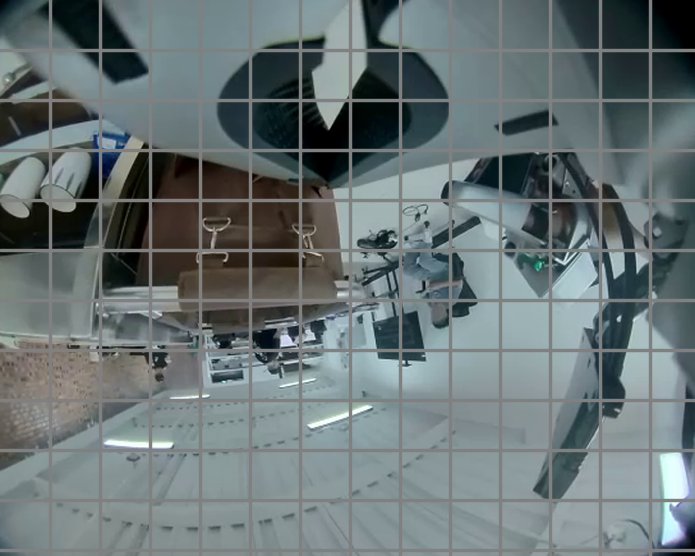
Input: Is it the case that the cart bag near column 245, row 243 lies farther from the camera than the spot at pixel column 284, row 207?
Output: no
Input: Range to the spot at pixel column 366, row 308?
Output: 3.77 m
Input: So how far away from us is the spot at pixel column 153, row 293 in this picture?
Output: 0.12 m
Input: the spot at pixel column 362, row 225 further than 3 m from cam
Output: no
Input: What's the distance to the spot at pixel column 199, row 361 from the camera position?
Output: 3.66 m
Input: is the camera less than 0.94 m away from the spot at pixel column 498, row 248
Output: no
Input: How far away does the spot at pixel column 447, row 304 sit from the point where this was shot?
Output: 2.40 m
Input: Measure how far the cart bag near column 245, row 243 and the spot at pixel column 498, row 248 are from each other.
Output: 3.06 m
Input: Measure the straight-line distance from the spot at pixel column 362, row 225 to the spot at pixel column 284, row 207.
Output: 2.13 m
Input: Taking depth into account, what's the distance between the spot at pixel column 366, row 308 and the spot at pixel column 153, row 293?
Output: 3.74 m
